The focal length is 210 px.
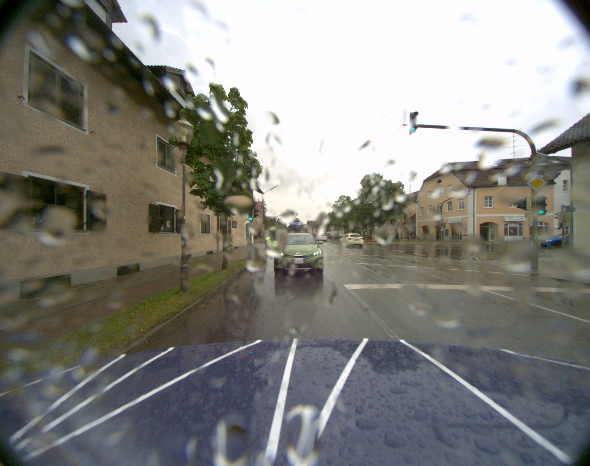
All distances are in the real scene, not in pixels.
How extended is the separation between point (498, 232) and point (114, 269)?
41.5m

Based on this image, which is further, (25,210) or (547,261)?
(547,261)

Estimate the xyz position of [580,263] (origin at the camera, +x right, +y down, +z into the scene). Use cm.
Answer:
(1502, 146, 1094)

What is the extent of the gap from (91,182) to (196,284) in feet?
14.0

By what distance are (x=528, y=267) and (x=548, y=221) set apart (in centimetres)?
3056

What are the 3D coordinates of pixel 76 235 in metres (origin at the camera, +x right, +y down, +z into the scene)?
(-6.13, 0.01, 5.79)

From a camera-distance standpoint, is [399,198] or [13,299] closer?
[13,299]

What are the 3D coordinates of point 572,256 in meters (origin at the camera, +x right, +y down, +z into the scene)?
(15.05, 1.13, 11.28)

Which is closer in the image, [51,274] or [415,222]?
[51,274]

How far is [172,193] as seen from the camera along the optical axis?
9.87 m

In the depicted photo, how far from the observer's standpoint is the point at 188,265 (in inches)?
440

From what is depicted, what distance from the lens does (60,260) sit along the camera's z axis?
535 centimetres

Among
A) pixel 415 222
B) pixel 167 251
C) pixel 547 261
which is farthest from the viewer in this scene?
pixel 415 222

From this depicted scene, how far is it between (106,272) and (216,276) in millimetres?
3253

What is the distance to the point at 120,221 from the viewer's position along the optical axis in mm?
7071

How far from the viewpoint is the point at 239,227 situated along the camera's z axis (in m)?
19.9

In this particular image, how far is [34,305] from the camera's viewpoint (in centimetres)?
460

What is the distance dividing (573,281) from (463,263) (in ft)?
14.6

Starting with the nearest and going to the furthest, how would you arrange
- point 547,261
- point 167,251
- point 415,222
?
point 167,251 < point 547,261 < point 415,222

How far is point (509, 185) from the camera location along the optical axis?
28930 mm

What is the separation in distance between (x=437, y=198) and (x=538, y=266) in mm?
30890

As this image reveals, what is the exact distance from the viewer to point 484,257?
12983 mm

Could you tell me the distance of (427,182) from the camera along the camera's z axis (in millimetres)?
39128
